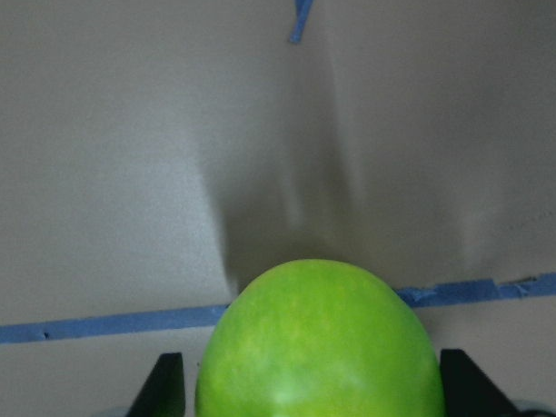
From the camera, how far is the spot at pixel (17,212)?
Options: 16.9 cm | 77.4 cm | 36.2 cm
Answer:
16.9 cm
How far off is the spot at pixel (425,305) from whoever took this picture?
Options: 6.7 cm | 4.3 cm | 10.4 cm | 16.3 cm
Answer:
16.3 cm
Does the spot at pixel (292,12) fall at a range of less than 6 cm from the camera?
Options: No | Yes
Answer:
No
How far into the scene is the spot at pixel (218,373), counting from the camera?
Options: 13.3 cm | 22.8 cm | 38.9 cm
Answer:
13.3 cm
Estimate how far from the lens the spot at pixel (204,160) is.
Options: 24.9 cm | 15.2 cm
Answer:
15.2 cm
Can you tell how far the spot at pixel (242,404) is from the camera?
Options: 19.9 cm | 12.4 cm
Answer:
12.4 cm
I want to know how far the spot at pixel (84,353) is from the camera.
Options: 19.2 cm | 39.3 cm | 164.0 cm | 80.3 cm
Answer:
19.2 cm
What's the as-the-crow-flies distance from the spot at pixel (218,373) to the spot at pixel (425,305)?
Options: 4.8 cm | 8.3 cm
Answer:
8.3 cm
